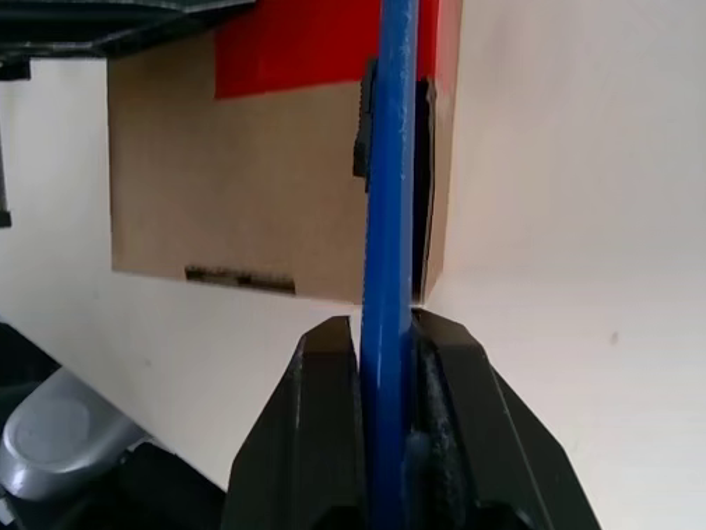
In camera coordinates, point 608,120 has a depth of 17.3 centimeters.
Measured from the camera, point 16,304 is 26.8 centimeters away.
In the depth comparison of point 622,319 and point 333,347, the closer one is point 333,347.
